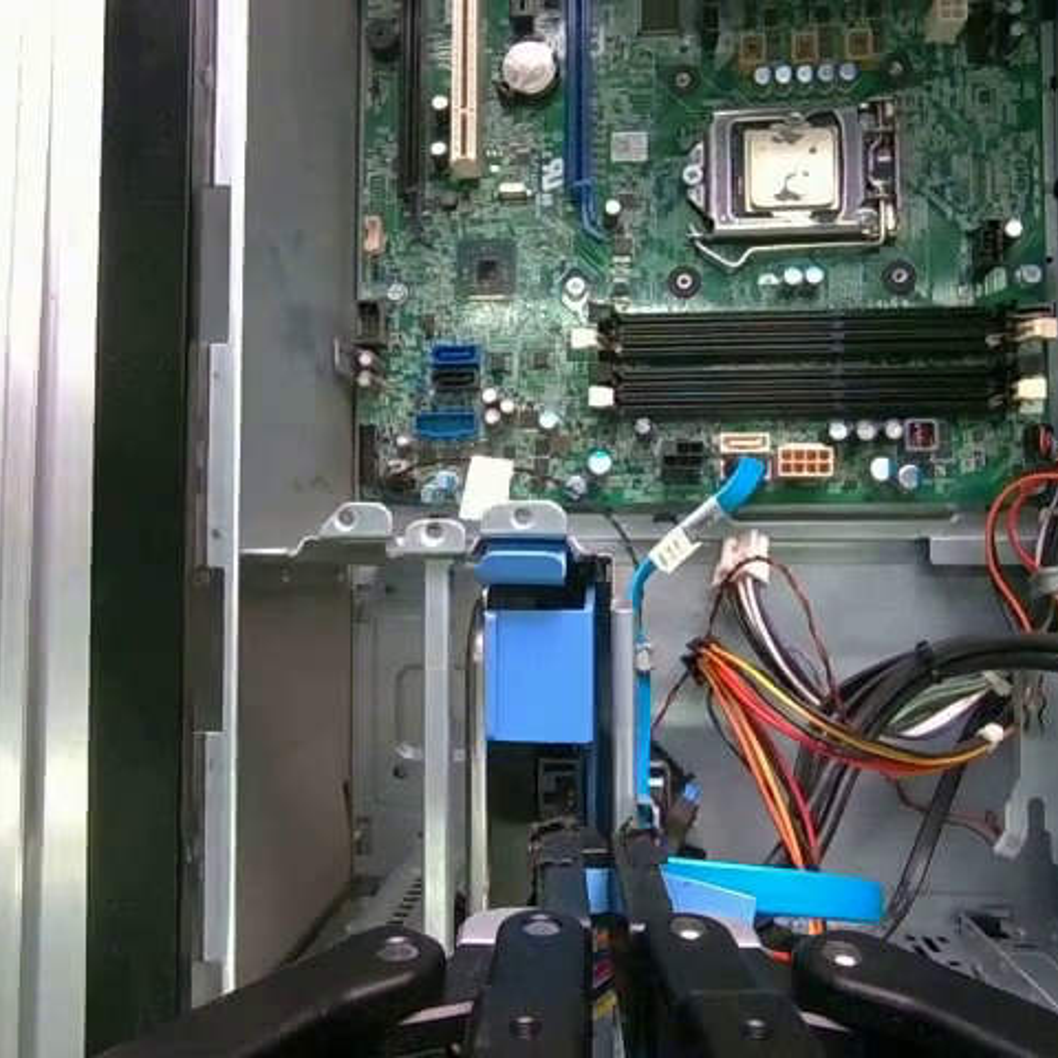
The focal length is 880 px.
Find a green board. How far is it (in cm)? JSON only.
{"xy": [970, 120], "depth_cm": 30.8}
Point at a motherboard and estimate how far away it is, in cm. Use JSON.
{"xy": [675, 236], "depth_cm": 31.8}
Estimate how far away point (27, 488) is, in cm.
35.8
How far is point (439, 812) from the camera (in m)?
0.18
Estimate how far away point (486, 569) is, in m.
0.17
